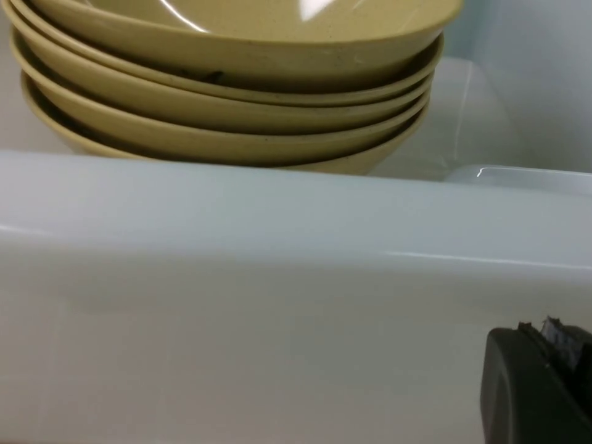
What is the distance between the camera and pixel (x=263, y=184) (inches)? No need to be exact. 5 inches
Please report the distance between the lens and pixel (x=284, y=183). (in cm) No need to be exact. 12 centimetres
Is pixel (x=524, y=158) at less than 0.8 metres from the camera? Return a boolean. true
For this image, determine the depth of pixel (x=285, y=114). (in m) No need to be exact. 0.22 metres
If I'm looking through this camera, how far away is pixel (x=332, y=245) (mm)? 107 millimetres
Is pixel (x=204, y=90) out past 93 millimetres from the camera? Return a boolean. true
